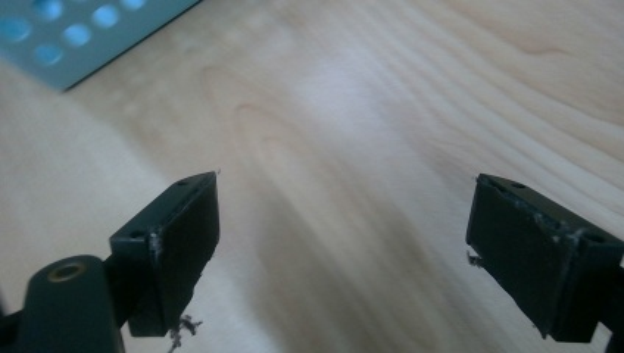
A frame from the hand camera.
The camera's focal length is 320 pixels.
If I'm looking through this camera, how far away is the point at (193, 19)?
Approx. 16.9 cm
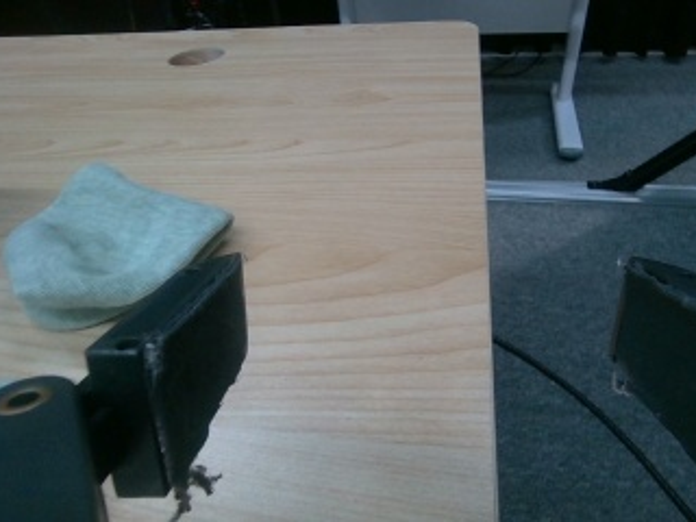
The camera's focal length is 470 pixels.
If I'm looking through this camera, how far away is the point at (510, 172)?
Approx. 130.0 cm
